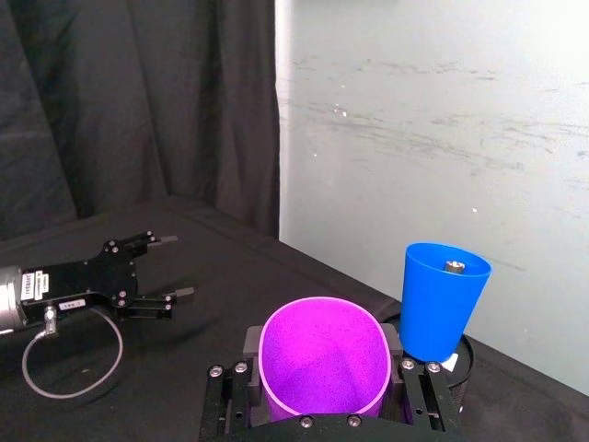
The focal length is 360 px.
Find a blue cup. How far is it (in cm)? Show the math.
Pixel: (440, 296)
Edge pixels: (403, 300), (474, 306)
Span in pixels = sqrt((474 - 403)**2 + (306 - 300)**2) = 71 px
Real span ~ 5.1 cm
Distance from the camera = focal length * real span / span in pixels = 360 * 5.1 / 71 = 25.9 cm
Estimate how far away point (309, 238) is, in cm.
103.6
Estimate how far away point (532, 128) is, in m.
0.57
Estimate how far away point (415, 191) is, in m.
0.76
